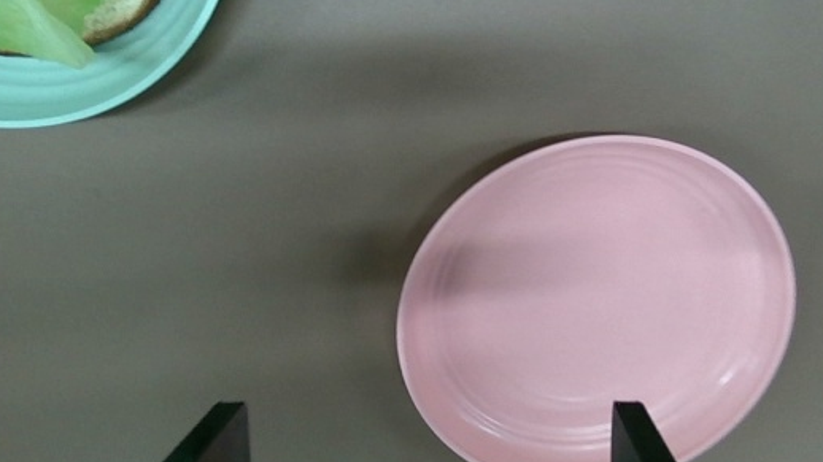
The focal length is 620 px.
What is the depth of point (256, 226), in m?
0.296
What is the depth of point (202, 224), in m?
0.294
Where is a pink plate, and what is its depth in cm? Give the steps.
Position in the image: (612, 270)
Endpoints: (404, 373), (788, 248)
Span in pixels = √((788 - 404)² + (373 - 248)²) = 404 px
Actual span ≈ 19.7 cm
Distance from the camera = focal length × actual span / span in pixels = 620 × 19.7 / 404 = 30.2 cm
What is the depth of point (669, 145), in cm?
27.8
